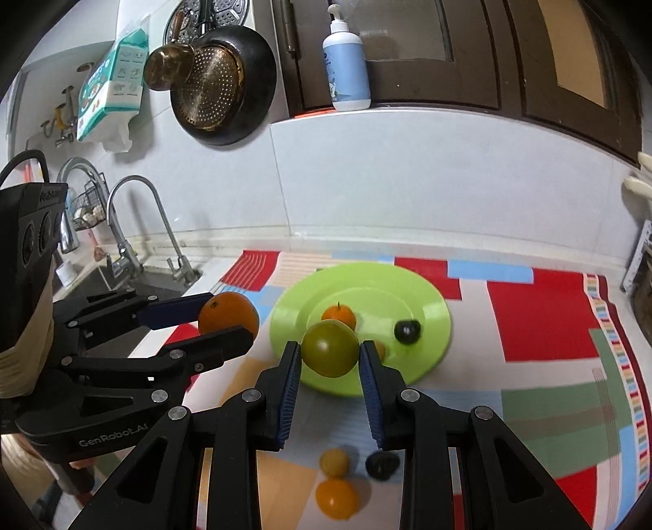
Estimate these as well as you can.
further back: the yellow fruit at <335, 461> or the plate at <428, 325> = plate
camera proximity the faucet at <126, 252> vs the round green fruit at <329, 351> = round green fruit
greater camera distance (the spot at <195, 420>, the dark fruit at <381, 462>) = dark fruit at <381, 462>
deeper of the spot at <179, 286> and the spot at <271, 346> = spot at <179, 286>
est. distance the yellow fruit at <335, 461> to the round green fruit at <329, 351> (centimetres) = 12.0
real distance the plate at <428, 325> to the dark fruit at <381, 462> (centimetres) = 16.6
the spot at <450, 169> range from camera (centimetres) = 30.1
